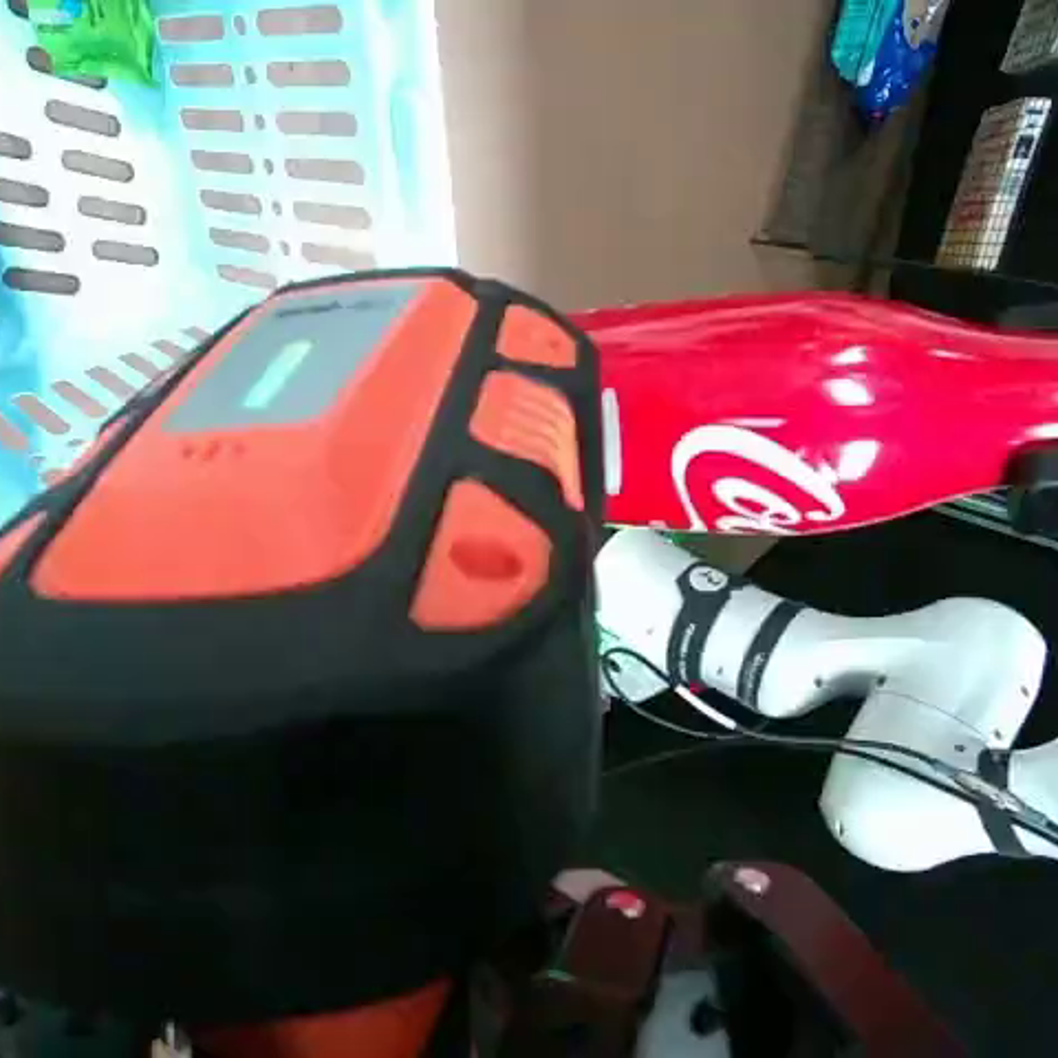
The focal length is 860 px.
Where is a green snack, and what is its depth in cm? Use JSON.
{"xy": [104, 38], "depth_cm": 37.8}
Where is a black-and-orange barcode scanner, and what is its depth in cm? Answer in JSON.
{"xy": [236, 728], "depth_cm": 5.5}
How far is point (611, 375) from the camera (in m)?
0.150
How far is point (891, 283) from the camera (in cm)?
122.6
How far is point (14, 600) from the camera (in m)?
0.067
